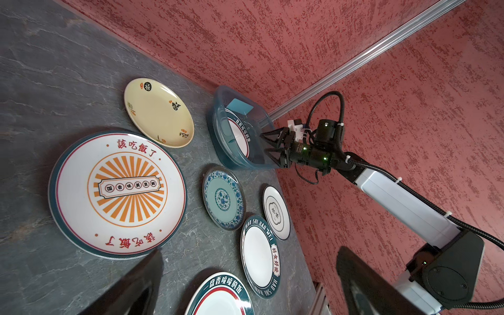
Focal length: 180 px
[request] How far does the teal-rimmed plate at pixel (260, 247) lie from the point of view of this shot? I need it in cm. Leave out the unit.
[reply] 48.7
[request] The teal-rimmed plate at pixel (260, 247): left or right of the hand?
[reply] right
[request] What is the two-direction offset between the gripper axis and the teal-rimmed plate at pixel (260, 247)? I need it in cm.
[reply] right by 3.1, down by 34.0
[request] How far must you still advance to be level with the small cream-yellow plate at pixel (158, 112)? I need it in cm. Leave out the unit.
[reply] 32.5
